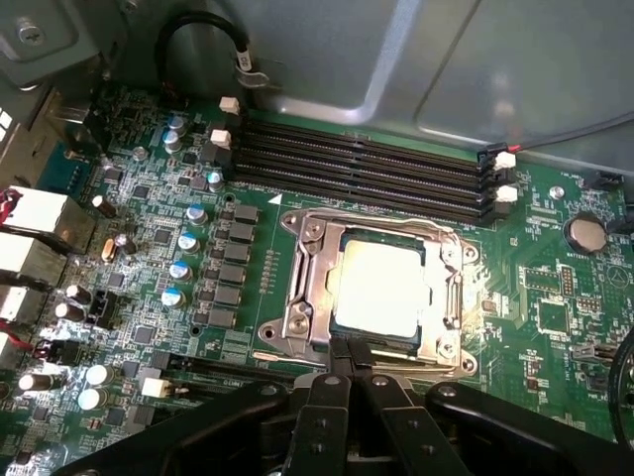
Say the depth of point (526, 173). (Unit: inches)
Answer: 8.8
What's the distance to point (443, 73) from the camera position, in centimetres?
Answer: 17.7
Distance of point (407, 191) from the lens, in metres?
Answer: 0.204
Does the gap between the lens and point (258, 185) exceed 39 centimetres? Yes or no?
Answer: No.
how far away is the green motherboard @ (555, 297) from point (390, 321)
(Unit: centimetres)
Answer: 9.2
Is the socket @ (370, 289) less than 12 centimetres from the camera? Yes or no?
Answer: No.
